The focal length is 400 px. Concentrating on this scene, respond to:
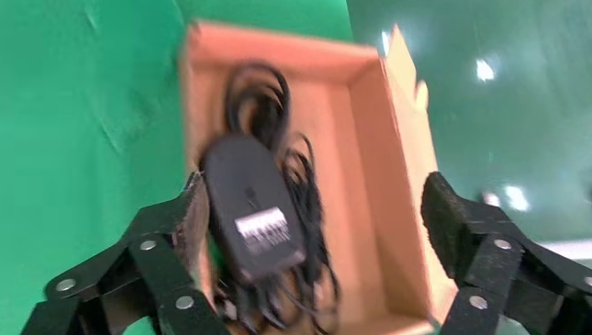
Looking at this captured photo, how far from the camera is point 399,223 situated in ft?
1.192

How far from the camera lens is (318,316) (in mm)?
326

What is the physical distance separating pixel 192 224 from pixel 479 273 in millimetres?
84

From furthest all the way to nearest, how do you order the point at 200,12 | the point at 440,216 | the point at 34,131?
the point at 200,12 > the point at 34,131 > the point at 440,216

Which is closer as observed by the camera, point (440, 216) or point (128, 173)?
point (440, 216)

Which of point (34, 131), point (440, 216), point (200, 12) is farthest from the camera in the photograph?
point (200, 12)

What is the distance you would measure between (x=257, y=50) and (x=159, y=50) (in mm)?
78

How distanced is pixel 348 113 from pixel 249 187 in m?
0.157

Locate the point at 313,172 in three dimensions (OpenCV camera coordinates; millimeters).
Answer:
(15, 4, 356)

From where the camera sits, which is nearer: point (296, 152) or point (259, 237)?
point (259, 237)

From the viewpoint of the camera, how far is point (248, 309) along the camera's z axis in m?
0.288

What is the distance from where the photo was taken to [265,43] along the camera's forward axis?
32.5 centimetres

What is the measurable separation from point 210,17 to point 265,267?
0.692ft

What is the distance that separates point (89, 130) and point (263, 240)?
0.476 ft

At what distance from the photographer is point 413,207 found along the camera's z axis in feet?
1.173

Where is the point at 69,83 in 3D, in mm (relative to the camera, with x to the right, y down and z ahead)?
(-159, -58, 275)

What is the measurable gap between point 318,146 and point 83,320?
0.296m

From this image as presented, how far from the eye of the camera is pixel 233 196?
28.6cm

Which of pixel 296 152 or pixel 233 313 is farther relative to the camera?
pixel 296 152

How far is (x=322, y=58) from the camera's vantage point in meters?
0.360

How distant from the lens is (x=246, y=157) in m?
0.300

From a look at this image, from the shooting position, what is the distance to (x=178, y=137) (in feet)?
1.009

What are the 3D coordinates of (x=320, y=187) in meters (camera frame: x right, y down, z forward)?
(0.022, 0.018, 0.359)
